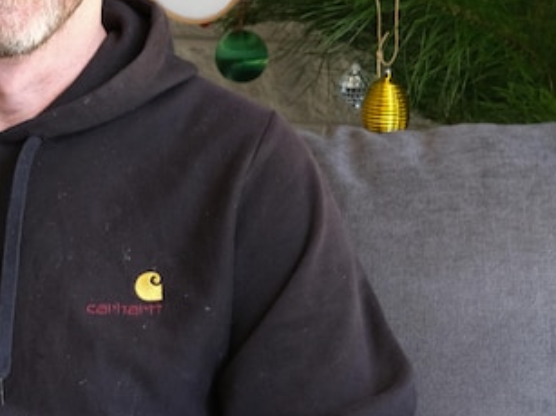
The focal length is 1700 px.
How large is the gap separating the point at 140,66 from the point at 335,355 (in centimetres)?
27

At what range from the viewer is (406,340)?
4.28ft

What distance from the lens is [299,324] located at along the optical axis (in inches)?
48.9

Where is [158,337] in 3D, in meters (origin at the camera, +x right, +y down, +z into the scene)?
(-0.09, 0.10, 1.25)

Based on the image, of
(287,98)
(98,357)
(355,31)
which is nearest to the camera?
(98,357)

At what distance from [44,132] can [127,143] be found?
0.21ft

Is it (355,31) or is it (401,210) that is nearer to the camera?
(401,210)

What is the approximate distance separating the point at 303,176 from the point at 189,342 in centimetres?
15

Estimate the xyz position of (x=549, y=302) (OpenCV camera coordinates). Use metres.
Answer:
(0.20, 0.07, 1.30)

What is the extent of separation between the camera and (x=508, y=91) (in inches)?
66.6

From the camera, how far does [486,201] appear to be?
1.34 meters

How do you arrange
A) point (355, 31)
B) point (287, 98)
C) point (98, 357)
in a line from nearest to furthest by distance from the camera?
point (98, 357) < point (355, 31) < point (287, 98)

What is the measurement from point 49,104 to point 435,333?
1.14ft

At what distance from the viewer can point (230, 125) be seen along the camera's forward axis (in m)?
1.30

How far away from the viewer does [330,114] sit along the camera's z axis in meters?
2.27

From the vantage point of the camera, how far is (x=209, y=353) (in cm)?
126

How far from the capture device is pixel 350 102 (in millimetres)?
1775

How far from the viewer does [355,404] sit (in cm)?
124

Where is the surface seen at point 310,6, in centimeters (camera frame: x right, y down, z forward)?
(3, -21, 173)

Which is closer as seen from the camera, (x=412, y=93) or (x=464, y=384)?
(x=464, y=384)

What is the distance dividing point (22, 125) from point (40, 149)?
0.02 metres

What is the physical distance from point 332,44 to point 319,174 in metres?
0.49
